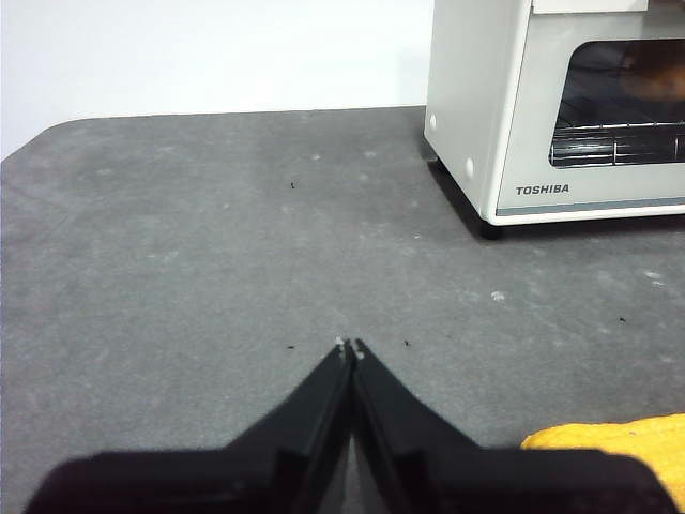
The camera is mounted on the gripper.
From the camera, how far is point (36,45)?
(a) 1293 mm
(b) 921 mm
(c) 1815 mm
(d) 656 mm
(d)

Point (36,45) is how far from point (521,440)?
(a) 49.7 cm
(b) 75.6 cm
(b)

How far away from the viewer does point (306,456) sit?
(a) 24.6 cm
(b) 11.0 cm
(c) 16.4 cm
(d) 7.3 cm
(d)

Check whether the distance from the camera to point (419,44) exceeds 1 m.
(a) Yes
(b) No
(b)

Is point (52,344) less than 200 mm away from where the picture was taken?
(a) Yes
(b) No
(b)

